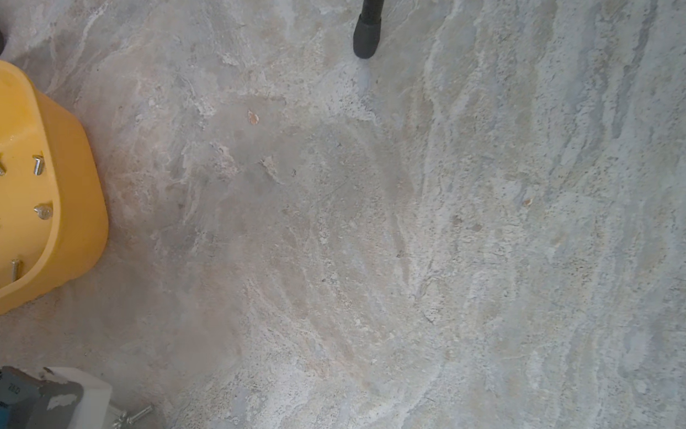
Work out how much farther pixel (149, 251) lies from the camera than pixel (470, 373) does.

Around 38 millimeters.

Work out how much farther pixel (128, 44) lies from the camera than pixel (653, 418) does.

Around 81 millimeters.

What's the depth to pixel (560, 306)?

Around 253 millimeters.

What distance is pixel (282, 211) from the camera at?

Around 281 millimeters.

